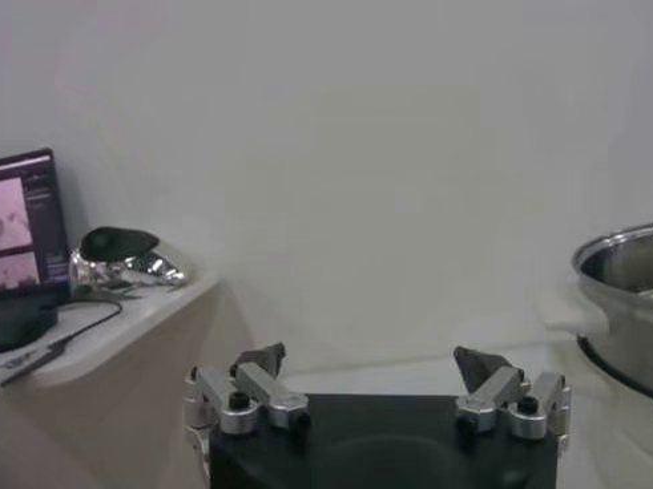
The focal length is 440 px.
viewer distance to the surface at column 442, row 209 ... 26.3 in.
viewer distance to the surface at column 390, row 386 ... 25.5 in.
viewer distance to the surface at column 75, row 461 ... 34.6 in.
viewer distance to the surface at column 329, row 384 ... 27.4 in.
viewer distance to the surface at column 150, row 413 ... 32.6 in.
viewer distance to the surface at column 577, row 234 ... 25.0 in.
